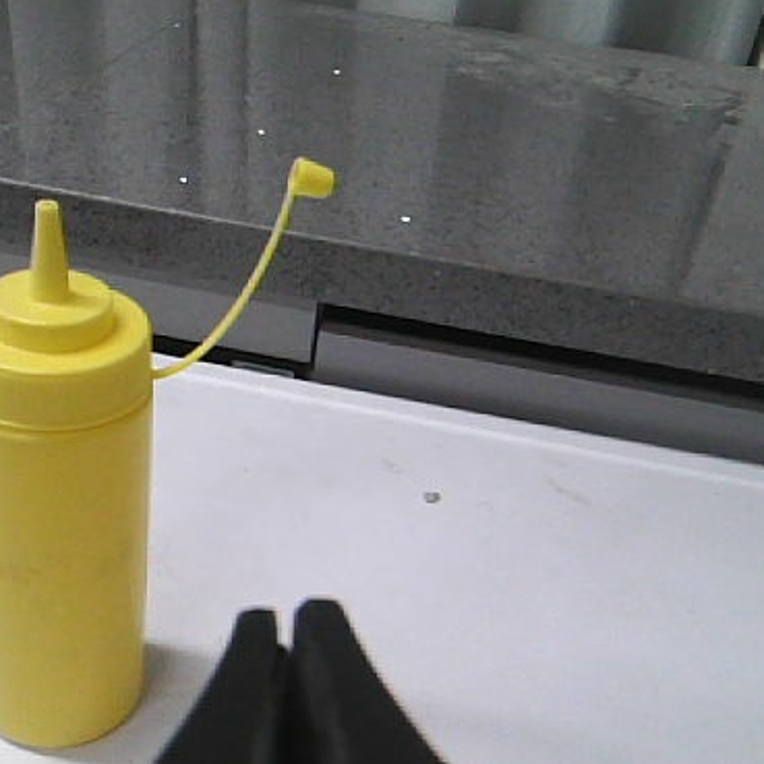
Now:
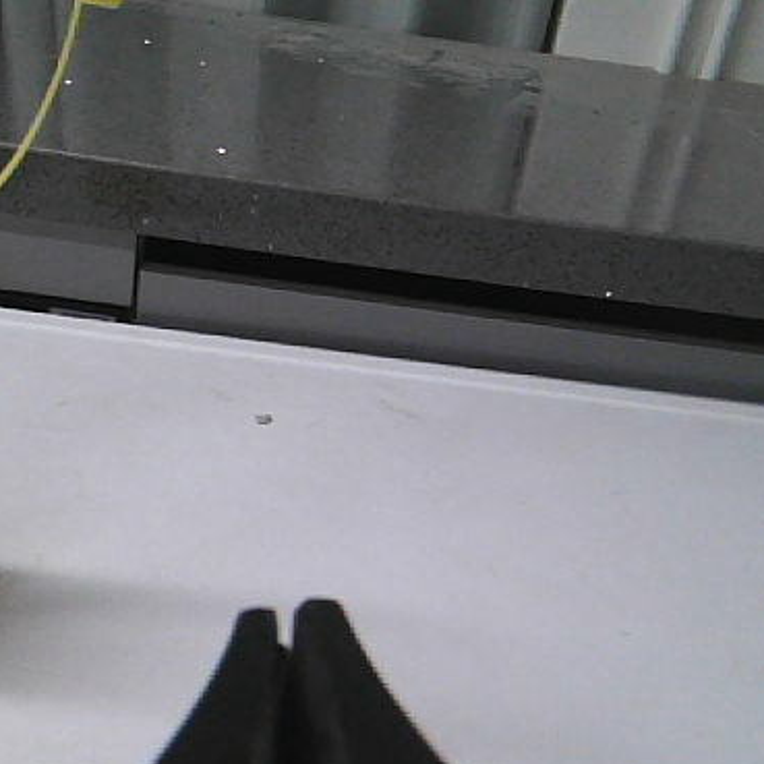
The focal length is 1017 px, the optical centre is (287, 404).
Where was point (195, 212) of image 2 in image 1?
[377, 284]
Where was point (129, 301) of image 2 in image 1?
[307, 357]
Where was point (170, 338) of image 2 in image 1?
[345, 398]
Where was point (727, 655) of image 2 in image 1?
out of view
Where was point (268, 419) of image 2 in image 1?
[436, 497]
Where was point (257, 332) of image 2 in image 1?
[430, 394]
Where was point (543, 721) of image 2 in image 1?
out of view
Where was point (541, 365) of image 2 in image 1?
[721, 444]
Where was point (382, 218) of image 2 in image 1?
[563, 299]
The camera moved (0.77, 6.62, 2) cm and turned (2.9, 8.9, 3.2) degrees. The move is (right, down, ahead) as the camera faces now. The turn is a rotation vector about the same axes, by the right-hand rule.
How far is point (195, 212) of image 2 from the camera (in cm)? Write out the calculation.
Match in image 1: (377, 284)
Lens distortion: small
With the camera's turn undone = (377, 284) rotated by (-2.9, -8.9, -3.2) degrees = (213, 336)
Shift in y = 336 - 212 = 124 px
Pixels from centre = 336 - 404 = -68 px
Depth = (focal length * move down - pixels from centre * move ahead) / shift = (1017 * 6.62 - (-68) * 2) / 124 = (6732.54 - (-136)) / 124 = 6868.54 / 124 = 55.4 cm
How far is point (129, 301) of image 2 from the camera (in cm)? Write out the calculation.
Match in image 1: (307, 357)
Lens distortion: small
With the camera's turn undone = (307, 357) rotated by (-2.9, -8.9, -3.2) degrees = (147, 412)
Shift in y = 412 - 301 = 111 px
Pixels from centre = 412 - 404 = 8 px
Depth = (focal length * move down - pixels from centre * move ahead) / shift = (1017 * 6.62 - 8 * 2) / 111 = (6732.54 - 16) / 111 = 6716.54 / 111 = 60.5 cm
